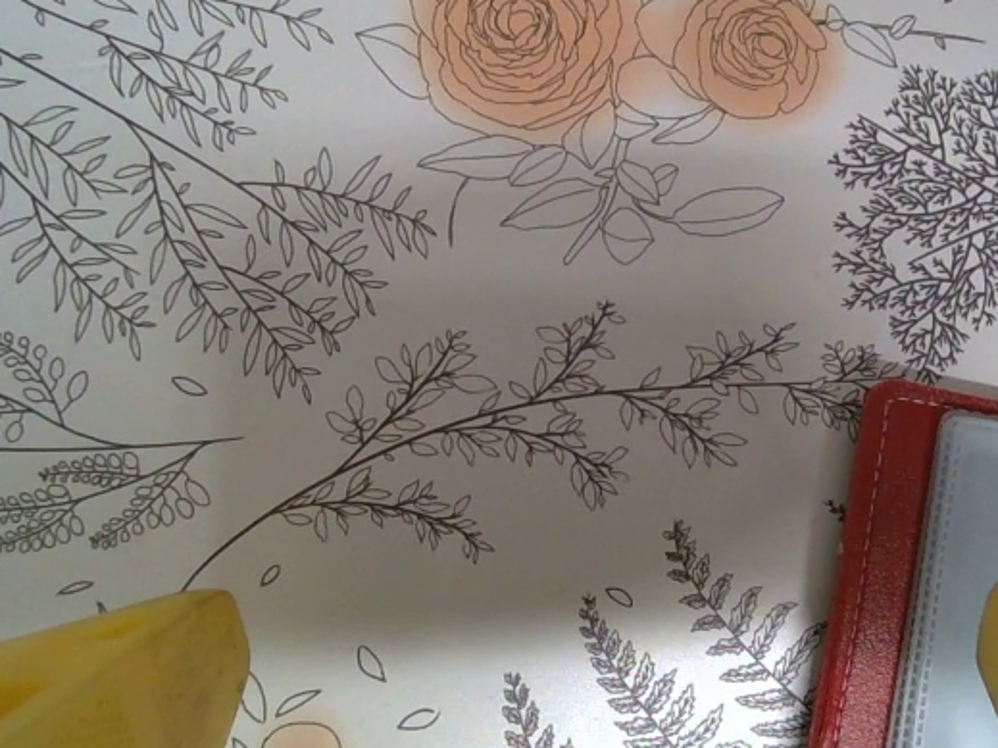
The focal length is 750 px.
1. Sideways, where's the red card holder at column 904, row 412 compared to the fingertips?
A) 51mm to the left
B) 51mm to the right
B
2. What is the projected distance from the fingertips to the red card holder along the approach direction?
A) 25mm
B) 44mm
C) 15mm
B
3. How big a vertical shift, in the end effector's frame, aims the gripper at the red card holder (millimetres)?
4mm up
